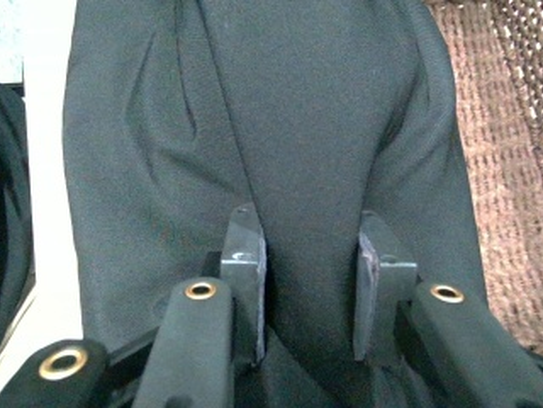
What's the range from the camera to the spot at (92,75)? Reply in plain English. The camera sees the spot at (92,75) at a depth of 13.6 cm.
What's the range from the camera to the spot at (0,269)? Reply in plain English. The camera sees the spot at (0,269) at a depth of 34.7 cm.
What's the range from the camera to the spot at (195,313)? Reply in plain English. The camera sees the spot at (195,313) at a depth of 6.3 cm.
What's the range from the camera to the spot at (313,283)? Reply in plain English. The camera sees the spot at (313,283) at a depth of 8.8 cm.
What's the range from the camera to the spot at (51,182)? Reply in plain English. The camera sees the spot at (51,182) at a depth of 30.6 cm.
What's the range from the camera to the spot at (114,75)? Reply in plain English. The camera sees the spot at (114,75) at a depth of 13.4 cm.
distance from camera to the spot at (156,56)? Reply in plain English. The camera sees the spot at (156,56) at a depth of 13.2 cm.
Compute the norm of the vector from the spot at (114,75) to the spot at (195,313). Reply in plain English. Measured in 3D, the distance from the spot at (114,75) to the spot at (195,313) is 10.6 cm.
